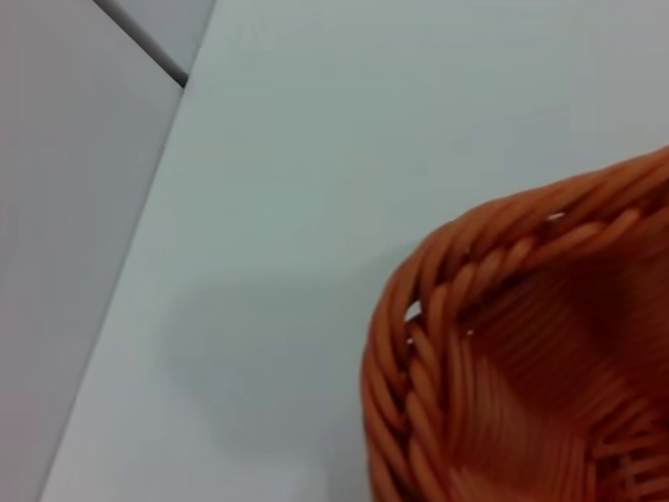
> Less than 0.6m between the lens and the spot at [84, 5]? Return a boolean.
True
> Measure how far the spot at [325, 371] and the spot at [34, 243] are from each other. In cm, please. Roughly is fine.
Around 9cm.
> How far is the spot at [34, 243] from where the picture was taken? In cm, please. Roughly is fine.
Around 25cm.
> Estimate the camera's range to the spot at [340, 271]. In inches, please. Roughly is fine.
Around 11in.
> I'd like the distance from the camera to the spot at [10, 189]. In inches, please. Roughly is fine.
Around 9in.
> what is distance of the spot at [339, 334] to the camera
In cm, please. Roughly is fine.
Around 29cm.
